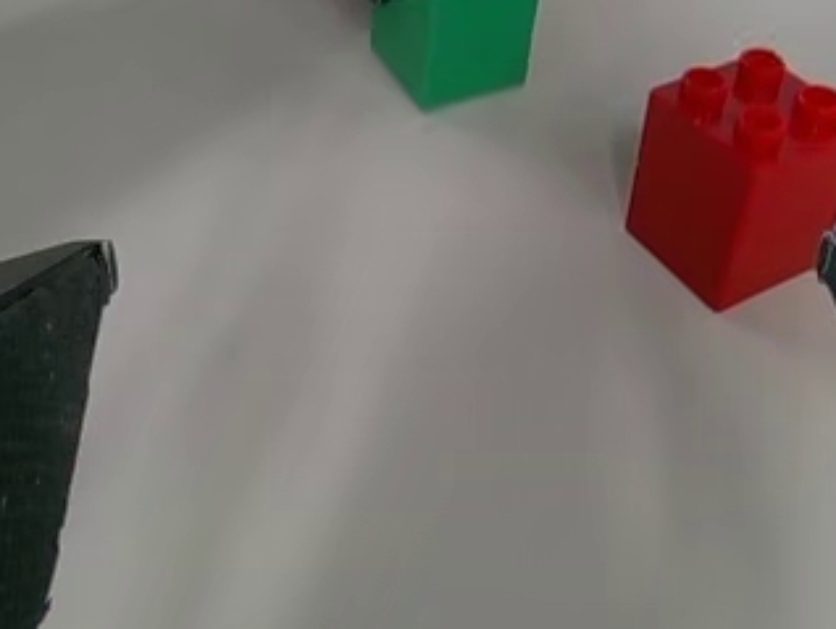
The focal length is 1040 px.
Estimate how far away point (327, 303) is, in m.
0.216
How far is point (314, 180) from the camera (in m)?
0.250
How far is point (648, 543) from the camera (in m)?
0.173
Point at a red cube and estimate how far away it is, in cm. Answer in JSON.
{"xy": [742, 175], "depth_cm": 19.6}
